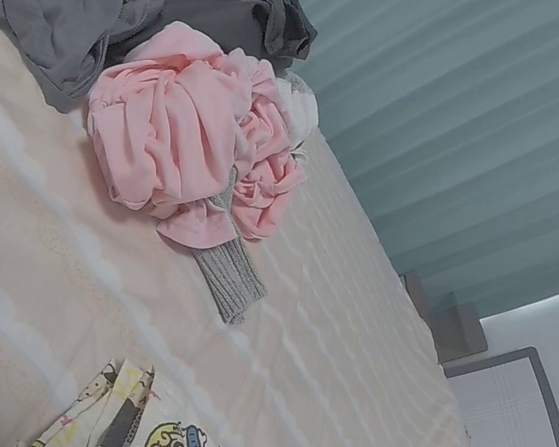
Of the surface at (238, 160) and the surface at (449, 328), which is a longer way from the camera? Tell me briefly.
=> The surface at (449, 328).
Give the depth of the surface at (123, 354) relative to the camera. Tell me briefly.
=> Looks like 19.6 cm.
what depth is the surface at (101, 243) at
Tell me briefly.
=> Somewhere near 22.2 cm.
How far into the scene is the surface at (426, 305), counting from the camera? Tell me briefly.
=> Roughly 178.7 cm from the viewpoint.
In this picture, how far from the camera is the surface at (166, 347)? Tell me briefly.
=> About 23.2 cm.
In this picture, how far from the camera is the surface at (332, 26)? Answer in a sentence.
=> That's 136.5 cm.
